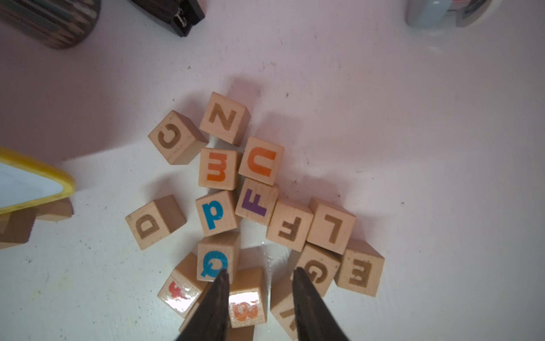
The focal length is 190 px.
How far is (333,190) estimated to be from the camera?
0.570ft

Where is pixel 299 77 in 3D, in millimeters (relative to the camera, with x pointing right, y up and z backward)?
(32, 79, -173)

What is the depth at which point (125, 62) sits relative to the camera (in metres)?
0.186

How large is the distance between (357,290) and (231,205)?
11.6 cm

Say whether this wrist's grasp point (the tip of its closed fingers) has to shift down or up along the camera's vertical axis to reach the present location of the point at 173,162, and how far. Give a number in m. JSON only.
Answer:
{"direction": "up", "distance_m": 0.056}

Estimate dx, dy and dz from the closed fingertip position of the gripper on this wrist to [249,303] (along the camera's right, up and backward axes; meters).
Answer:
(-0.013, -0.049, -0.059)

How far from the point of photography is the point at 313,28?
0.172 meters

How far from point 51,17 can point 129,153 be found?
12.3cm

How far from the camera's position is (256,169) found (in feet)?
0.495

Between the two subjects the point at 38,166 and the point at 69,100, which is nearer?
the point at 38,166

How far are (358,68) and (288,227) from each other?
0.144 m

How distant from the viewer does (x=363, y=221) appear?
173mm

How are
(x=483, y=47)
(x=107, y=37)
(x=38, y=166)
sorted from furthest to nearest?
(x=107, y=37) → (x=483, y=47) → (x=38, y=166)

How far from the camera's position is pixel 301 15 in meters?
0.172

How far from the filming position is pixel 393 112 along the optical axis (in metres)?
0.169

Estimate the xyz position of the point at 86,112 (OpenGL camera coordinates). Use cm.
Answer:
(-17.8, 5.3, -19.0)

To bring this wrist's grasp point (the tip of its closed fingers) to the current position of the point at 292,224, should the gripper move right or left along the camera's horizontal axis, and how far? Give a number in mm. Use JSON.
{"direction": "right", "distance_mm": 21}

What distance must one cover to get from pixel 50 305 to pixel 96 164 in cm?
15.0

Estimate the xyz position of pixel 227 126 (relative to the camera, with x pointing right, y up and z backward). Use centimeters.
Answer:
(-3.0, 3.3, -15.1)

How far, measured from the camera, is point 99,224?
0.634ft

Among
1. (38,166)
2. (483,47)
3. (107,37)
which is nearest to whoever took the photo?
(38,166)

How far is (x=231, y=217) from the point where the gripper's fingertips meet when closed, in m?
0.066

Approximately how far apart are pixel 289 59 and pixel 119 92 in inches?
6.55

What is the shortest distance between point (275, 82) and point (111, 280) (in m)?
0.246

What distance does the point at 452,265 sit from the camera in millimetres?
170

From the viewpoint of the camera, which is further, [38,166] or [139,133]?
[139,133]

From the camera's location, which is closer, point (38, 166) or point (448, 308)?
point (38, 166)
